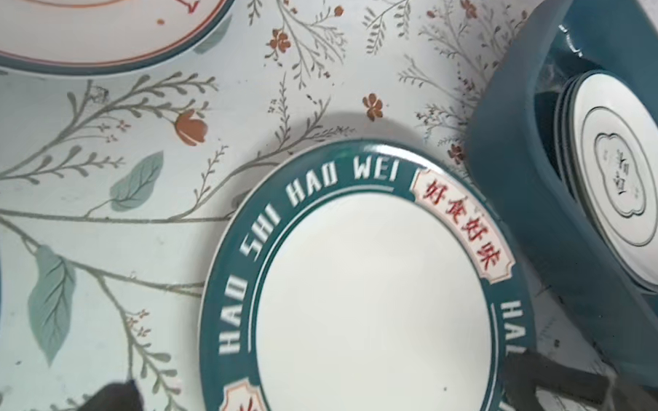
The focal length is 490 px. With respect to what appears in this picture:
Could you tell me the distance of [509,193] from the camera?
30.6 centimetres

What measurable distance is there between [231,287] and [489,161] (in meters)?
0.175

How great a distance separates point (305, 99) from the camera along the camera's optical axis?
27.9cm

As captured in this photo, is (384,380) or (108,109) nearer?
(108,109)

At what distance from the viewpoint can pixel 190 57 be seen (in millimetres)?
248

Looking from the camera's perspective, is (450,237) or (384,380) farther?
(450,237)

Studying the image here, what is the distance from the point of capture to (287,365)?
0.790 ft

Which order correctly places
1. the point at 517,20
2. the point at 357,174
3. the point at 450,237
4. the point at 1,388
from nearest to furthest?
the point at 1,388
the point at 357,174
the point at 450,237
the point at 517,20

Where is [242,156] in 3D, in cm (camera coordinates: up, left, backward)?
(2.5, 4.3, -25.4)

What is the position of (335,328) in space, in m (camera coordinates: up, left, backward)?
(-0.056, -0.004, -0.256)

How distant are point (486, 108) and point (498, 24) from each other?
126mm

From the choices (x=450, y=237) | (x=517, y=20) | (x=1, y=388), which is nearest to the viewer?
(x=1, y=388)

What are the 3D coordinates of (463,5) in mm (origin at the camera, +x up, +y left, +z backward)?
(154, -110, -375)

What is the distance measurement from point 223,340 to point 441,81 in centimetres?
22.1

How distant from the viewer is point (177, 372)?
224mm

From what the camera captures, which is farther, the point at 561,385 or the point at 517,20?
the point at 517,20

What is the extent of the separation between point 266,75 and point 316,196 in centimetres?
6.9

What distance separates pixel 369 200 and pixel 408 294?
0.175 ft

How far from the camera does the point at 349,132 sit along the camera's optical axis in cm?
29.1

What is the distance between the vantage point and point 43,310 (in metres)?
0.203

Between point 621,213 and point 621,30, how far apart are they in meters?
0.158

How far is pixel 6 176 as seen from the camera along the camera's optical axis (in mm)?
203

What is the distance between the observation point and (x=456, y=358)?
0.905 ft
